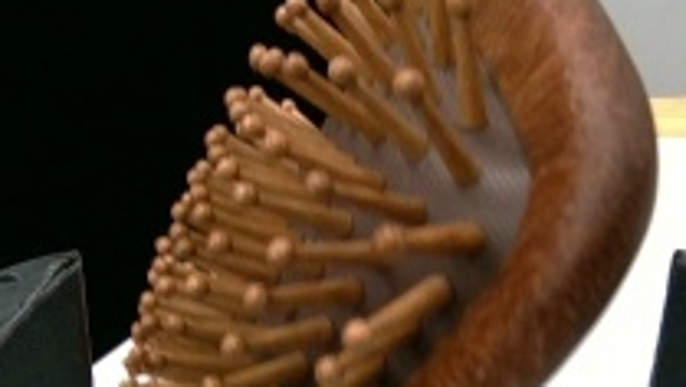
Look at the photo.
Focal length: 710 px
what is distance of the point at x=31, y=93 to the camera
Its depth is about 4.0 feet.
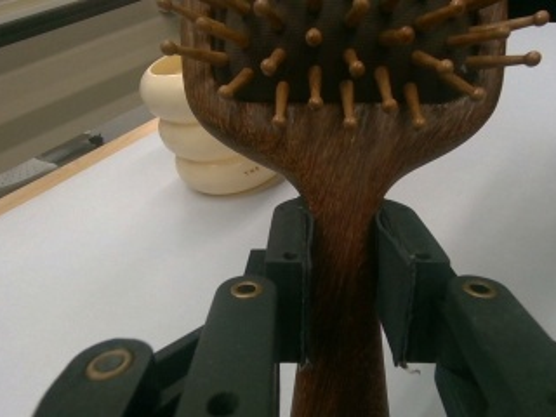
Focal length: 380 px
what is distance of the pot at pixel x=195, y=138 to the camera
Its depth is about 0.9 feet.
